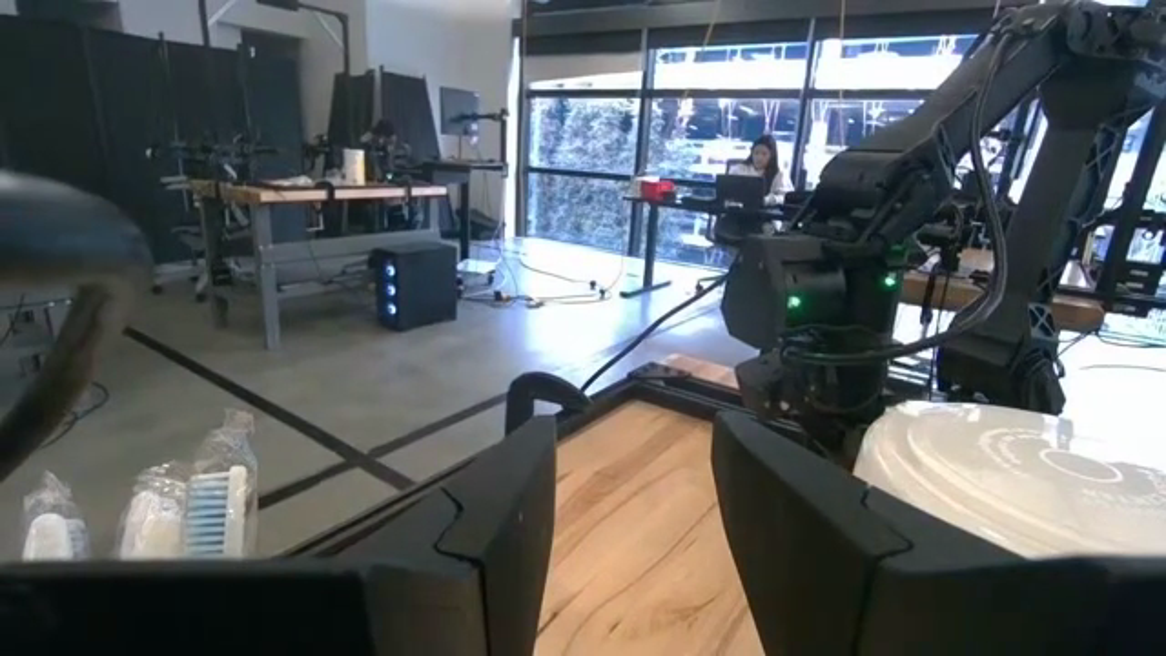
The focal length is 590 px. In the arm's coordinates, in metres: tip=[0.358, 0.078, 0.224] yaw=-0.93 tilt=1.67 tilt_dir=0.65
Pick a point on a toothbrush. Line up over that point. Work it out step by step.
Toothbrush: at (215, 491)
Going straight down, the gripper lands: below the picture
Offset right in the picture ≈ -0.123 m
Offset up in the picture ≈ 0.066 m
Picture right, in the arm's axes = (cos(yaw), sin(yaw)) = (cos(-0.93), sin(-0.93)) = (0.598, -0.802)
Picture up, in the arm's axes = (-sin(yaw), cos(yaw)) = (0.802, 0.598)
Move = offset right × picture right + offset up × picture up = -0.123 × (0.598, -0.802) + 0.066 × (0.802, 0.598) = (-0.021, 0.138) m
New position = tip + move = (0.358, 0.078) + (-0.021, 0.138) = (0.337, 0.216) m
Length of the move = √((-0.021)² + 0.138²) = 0.140 m
Already lined up (within 0.02 m)? 0.140 ≥ 0.02, so no
